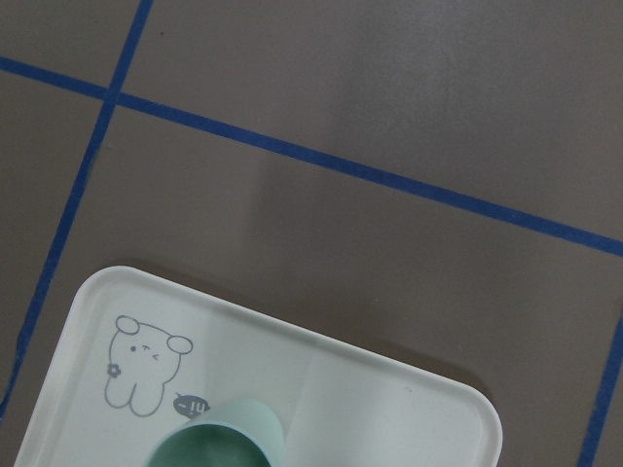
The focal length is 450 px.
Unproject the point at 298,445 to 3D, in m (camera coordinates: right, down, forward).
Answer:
(-0.009, 0.147, 0.310)

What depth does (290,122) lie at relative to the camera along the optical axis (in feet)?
1.084

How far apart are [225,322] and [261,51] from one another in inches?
7.95

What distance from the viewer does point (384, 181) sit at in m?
0.323

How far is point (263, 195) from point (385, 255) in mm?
99

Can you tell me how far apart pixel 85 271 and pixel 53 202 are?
0.192ft

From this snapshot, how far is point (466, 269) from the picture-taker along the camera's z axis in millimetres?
315

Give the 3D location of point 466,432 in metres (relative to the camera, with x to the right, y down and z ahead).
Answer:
(0.105, 0.136, 0.303)

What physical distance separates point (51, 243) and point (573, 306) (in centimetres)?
37.9

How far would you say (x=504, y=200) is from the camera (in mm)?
316

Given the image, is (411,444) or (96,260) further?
(96,260)

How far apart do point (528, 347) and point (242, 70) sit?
0.934 ft

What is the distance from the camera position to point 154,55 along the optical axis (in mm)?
341

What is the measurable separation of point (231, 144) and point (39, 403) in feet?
0.762

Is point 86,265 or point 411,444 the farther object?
point 86,265

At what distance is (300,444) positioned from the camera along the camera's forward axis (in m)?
0.310

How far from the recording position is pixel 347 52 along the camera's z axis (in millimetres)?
331

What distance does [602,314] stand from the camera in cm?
30.7

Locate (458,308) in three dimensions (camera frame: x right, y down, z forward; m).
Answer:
(0.102, 0.054, 0.313)

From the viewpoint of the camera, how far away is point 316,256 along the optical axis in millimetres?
322

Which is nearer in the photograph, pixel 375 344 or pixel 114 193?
pixel 375 344
